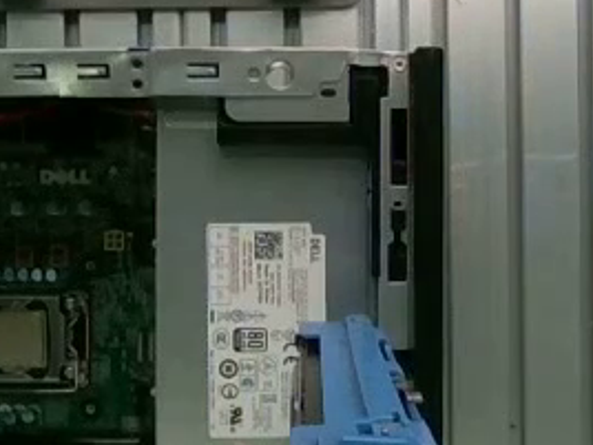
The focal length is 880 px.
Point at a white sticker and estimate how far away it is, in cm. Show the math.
Location: (266, 266)
Opposite edges: (265, 224), (265, 437)
Size in the image = 437 − 224 = 213 px
Actual size ≈ 7.6 cm
Depth = focal length × actual size ÷ size in the image = 880 × 7.6 ÷ 213 = 31.4 cm
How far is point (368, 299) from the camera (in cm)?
31.3
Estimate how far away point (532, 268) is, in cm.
47.2
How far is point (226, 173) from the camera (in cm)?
31.4
